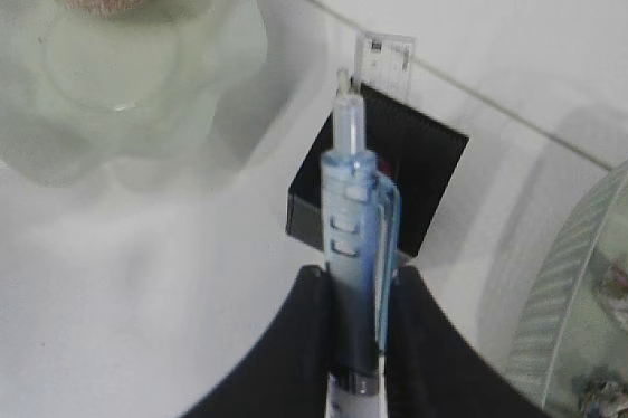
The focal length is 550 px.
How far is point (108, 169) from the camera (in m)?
0.37
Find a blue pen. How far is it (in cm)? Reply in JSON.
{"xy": [361, 199], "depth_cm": 10.7}
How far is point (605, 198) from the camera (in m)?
0.32
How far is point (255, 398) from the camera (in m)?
0.07
